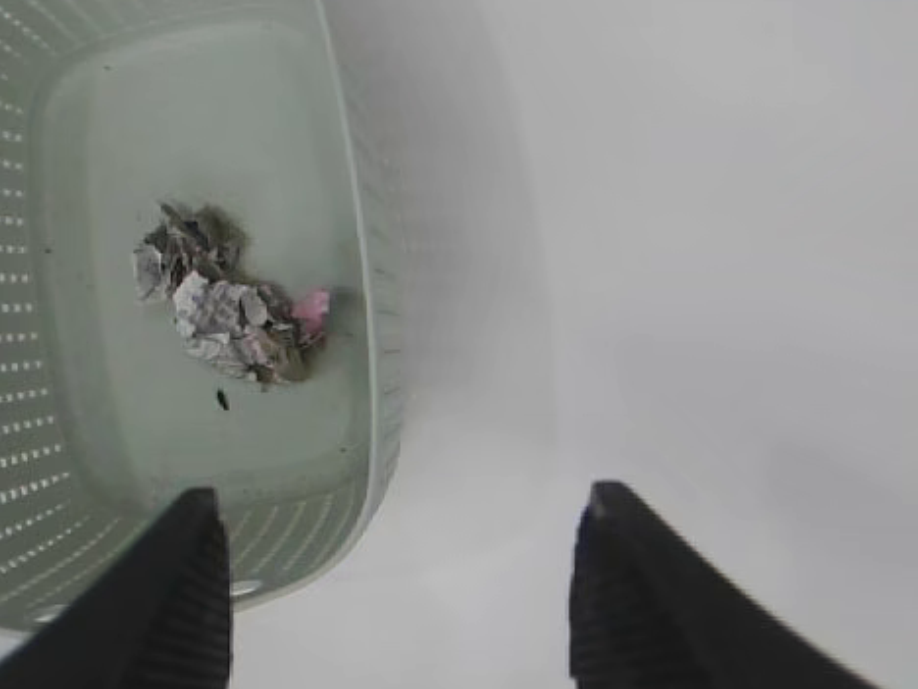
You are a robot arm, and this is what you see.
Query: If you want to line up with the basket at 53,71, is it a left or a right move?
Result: left
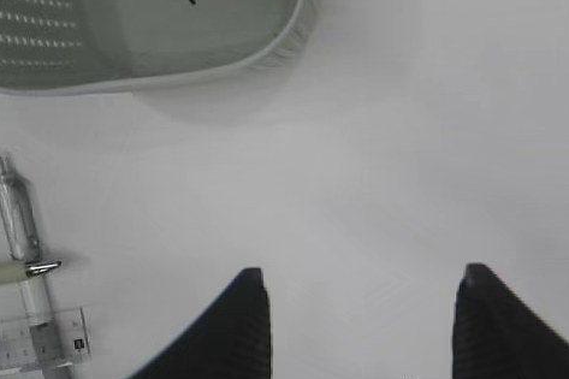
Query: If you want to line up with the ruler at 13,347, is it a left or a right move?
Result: left
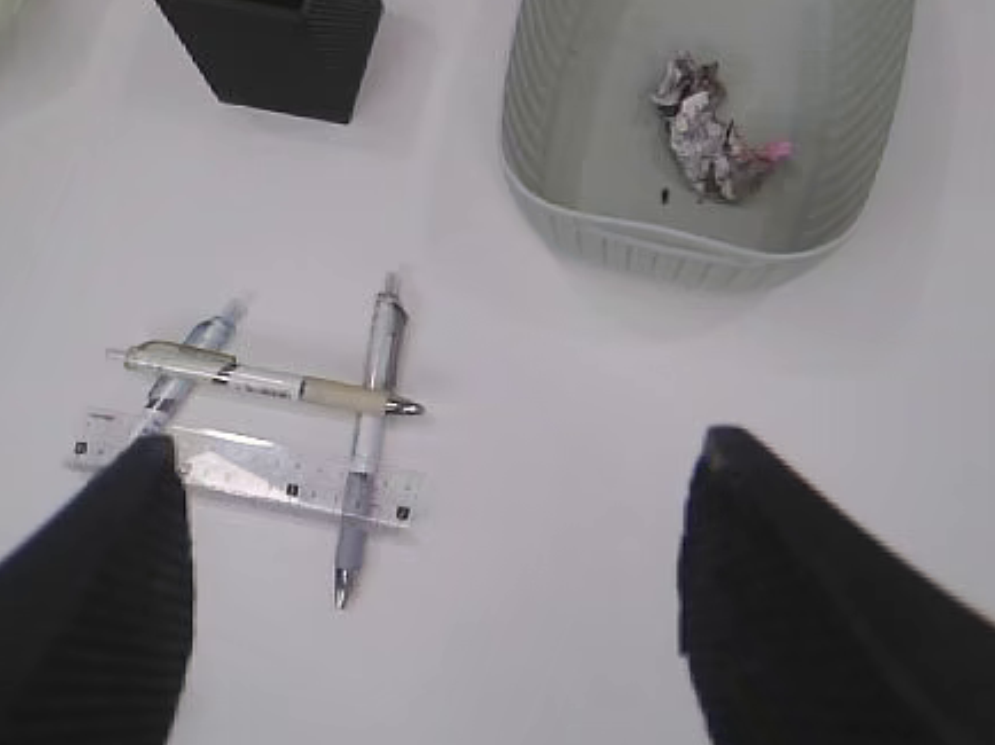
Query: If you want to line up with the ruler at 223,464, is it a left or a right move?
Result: left
